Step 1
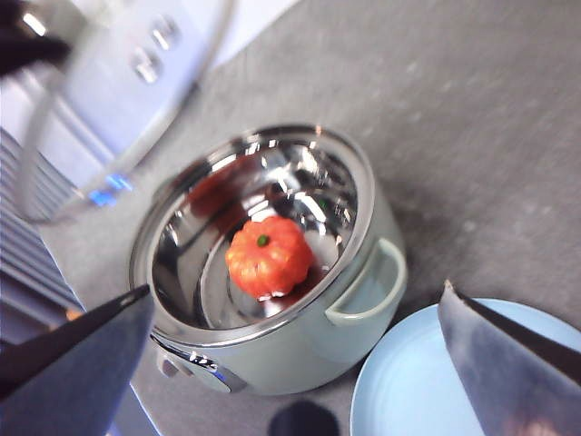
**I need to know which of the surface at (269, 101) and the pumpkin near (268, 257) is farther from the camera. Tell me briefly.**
The surface at (269, 101) is deeper.

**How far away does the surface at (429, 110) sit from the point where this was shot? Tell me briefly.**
That's 544 mm.

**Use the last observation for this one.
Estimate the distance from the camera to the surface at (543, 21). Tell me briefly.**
I'd estimate 561 mm.

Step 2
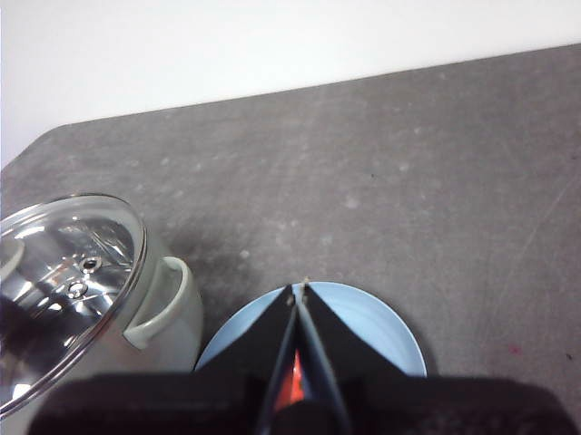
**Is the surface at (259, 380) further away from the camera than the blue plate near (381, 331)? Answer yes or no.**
no

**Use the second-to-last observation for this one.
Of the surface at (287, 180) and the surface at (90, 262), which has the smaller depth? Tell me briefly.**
The surface at (287, 180), I think.

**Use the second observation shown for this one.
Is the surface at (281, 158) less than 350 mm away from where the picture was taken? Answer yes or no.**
no

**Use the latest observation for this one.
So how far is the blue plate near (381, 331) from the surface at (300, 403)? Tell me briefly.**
295 mm

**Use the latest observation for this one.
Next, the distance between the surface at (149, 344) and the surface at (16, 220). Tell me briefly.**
Straight line: 218 mm.

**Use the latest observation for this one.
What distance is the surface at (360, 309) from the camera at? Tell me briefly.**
It's roughly 380 mm from the lens.

